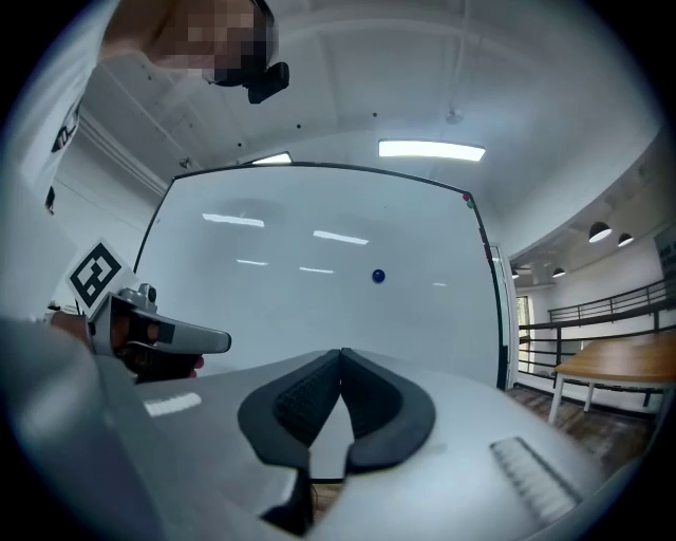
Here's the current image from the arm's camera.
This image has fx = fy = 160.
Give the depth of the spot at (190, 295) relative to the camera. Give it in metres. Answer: 0.308
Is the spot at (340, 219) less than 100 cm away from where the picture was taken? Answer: yes
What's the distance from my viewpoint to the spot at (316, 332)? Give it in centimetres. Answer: 31.3
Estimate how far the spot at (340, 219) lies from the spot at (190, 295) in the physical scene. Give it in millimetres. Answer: 424
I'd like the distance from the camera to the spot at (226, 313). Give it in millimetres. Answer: 307
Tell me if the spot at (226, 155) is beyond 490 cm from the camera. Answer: no
